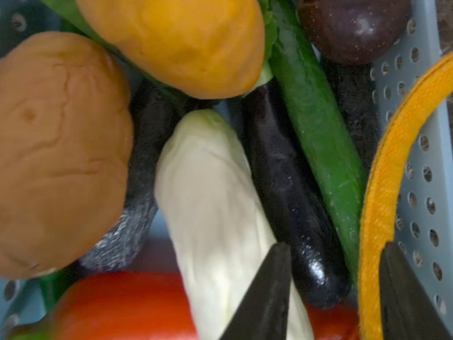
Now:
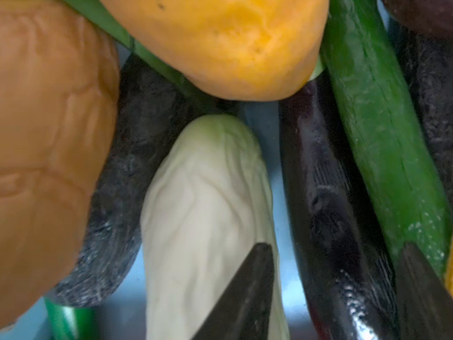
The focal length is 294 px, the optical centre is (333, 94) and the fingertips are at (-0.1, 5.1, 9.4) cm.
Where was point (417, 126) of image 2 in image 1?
[342, 122]
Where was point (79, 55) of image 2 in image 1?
[116, 87]
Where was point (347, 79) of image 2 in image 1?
[294, 90]
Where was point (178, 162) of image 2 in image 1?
[188, 145]
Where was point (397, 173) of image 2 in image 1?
[330, 149]
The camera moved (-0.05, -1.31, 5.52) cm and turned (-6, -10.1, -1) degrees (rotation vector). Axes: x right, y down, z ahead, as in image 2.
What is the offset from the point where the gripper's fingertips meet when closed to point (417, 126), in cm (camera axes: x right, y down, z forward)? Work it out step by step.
In image 1: (342, 122)
Lens distortion: small
Corrected for the turn = (342, 122) rotated by (6, 10.1, 1) degrees = (394, 92)
Parallax in y = 92 - 126 = -34 px
Pixels from centre = 92 - 94 = -2 px
Depth = (focal length * move down - pixels from centre * move ahead) / parallax = (294 * (-1.31) - (-2) * 5.52) / (-34) = (-385.14 - (-11.04)) / (-34) = -374.1 / (-34) = 11.0 cm
Right of the camera = (x - centre x) * depth / focal length = (417 - 333) * 11.0 / 294 = 3.1 cm
Down from the camera = (y - centre y) * depth / focal length = (126 - 94) * 11.0 / 294 = 1.2 cm
Offset = (right, down, depth) - fingertips = (3.1, 1.2, 11.0) - (-0.1, 5.1, 9.4) = (3.2, -3.9, 1.6) cm
Between the fingers? no
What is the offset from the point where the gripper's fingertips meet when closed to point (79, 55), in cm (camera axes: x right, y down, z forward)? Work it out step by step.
In image 1: (116, 87)
Lens distortion: small
Corrected for the turn = (116, 87) rotated by (6, 10.1, 1) degrees = (187, 55)
Parallax in x = 187 - 79 = 108 px
Pixels from centre = 187 - 333 = -146 px
Depth = (focal length * move right - pixels from centre * move ahead) / parallax = (294 * (-0.05) - (-146) * 5.52) / 108 = (-14.7 - (-805.92)) / 108 = 791.22 / 108 = 7.3 cm
Right of the camera = (x - centre x) * depth / focal length = (79 - 333) * 7.3 / 294 = -6.3 cm
Down from the camera = (y - centre y) * depth / focal length = (55 - 94) * 7.3 / 294 = -1.0 cm
Offset = (right, down, depth) - fingertips = (-6.3, -1.0, 7.3) - (-0.1, 5.1, 9.4) = (-6.2, -6.1, -2.1) cm
Between the fingers? no
